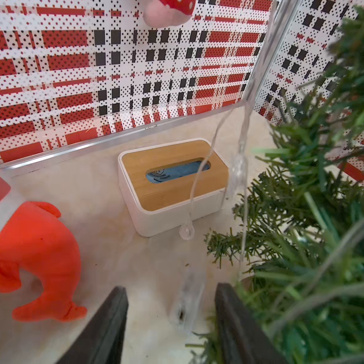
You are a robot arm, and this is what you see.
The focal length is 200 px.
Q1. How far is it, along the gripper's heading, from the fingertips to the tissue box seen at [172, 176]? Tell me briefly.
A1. Still 229 millimetres.

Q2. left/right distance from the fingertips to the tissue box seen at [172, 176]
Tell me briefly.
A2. About 4 millimetres to the right, I think.

